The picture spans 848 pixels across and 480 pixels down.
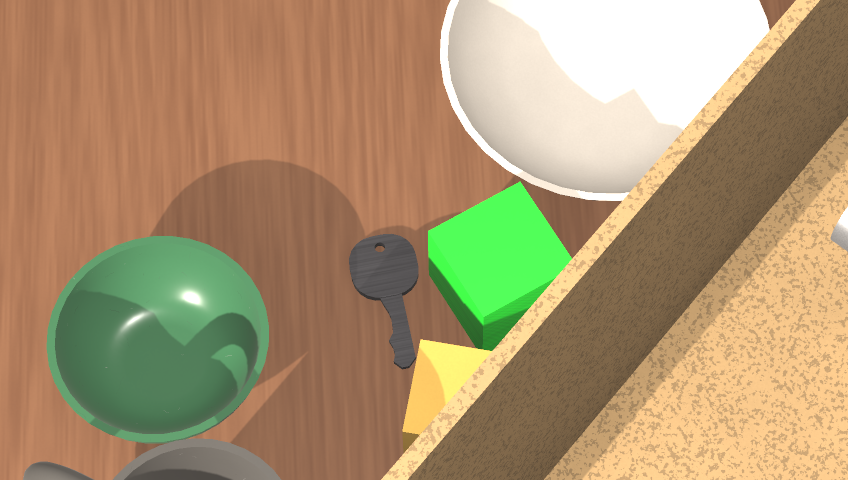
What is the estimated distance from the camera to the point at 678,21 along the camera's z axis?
3.129 ft

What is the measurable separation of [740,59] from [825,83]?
0.077 m

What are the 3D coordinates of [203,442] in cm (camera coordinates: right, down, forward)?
(-7.4, 6.8, 80.9)

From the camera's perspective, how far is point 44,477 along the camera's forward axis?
2.682 feet

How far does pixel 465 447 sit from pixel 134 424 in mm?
184

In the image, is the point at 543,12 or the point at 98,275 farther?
the point at 543,12

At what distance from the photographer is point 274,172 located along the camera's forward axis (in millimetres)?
936

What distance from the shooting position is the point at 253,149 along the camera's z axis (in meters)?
0.940

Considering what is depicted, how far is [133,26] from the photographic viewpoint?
96.3 centimetres

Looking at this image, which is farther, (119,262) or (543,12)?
(543,12)

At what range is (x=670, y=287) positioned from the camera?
855mm

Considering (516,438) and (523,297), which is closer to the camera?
(516,438)

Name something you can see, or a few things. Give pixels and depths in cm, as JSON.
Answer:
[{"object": "cube", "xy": [495, 263], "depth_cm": 87.6}, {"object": "bowl", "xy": [158, 339], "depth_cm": 90.3}]

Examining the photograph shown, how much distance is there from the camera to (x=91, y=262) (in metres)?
0.889

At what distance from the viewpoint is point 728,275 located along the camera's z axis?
0.912 metres

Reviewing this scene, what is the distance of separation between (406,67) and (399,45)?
1.0cm

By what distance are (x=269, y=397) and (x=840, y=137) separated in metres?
0.243

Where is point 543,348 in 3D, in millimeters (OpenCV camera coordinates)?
(37, 34, 747)
